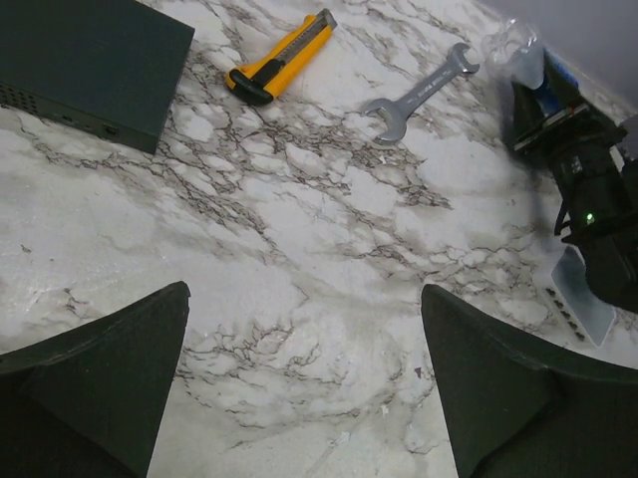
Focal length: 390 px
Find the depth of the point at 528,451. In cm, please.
Approximately 7.4 centimetres.
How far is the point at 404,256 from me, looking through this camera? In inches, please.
Approximately 14.1 inches.
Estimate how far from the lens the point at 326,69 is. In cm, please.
Approximately 37.4 centimetres.
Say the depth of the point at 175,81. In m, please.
Approximately 0.271 metres.
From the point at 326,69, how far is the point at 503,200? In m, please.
Approximately 0.247 metres.
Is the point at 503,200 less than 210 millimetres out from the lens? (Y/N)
N.
